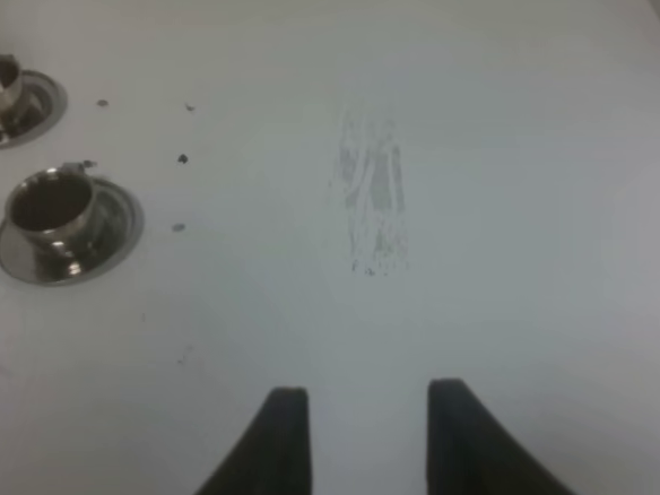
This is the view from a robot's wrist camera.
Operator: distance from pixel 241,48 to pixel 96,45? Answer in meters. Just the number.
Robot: 0.135
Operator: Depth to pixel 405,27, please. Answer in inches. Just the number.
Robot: 24.8
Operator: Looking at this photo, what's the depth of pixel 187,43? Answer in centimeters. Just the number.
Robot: 63.2
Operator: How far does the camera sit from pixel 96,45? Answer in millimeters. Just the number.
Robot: 635
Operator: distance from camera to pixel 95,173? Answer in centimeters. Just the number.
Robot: 52.9
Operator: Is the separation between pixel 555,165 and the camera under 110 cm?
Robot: Yes
